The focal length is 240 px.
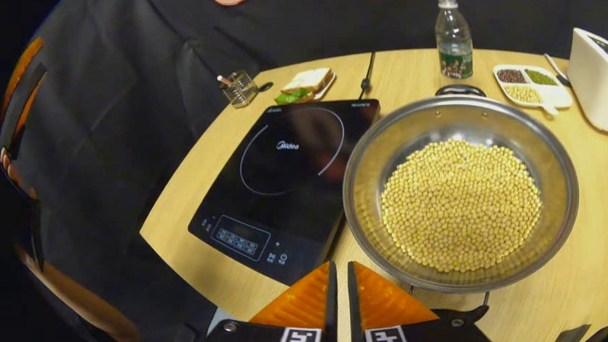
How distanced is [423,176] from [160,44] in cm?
107.2

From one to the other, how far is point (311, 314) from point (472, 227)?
0.646 feet

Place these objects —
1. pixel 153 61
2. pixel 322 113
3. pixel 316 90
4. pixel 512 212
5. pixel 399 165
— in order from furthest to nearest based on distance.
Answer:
1. pixel 153 61
2. pixel 316 90
3. pixel 322 113
4. pixel 399 165
5. pixel 512 212

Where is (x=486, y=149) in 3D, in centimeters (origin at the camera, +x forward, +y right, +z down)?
(22.8, 21.8, -3.3)

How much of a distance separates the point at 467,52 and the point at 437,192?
248 mm

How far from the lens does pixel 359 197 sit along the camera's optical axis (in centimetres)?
24.0

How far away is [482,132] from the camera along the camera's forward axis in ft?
0.761

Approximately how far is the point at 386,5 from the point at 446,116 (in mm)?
493

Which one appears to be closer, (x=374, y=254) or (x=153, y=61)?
(x=374, y=254)

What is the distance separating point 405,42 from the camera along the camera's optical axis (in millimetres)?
560

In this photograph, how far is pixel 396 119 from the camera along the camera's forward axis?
0.263 metres

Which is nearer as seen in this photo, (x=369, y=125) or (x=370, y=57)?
(x=369, y=125)

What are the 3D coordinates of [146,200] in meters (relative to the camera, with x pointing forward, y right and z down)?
(0.843, -0.670, 0.130)

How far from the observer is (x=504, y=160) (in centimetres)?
20.6

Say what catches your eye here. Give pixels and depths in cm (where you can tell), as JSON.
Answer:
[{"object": "bean-filled pot", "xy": [460, 192], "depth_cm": 22.0}, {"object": "white toaster", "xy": [606, 82]}, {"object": "sandwich plate", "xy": [305, 83], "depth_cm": 55.5}, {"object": "desk", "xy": [606, 188]}, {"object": "small glass", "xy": [240, 89]}, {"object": "water bottle", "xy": [453, 39]}]

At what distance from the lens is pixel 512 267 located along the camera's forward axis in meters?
0.124

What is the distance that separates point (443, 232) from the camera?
0.202m

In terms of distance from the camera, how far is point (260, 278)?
0.982ft
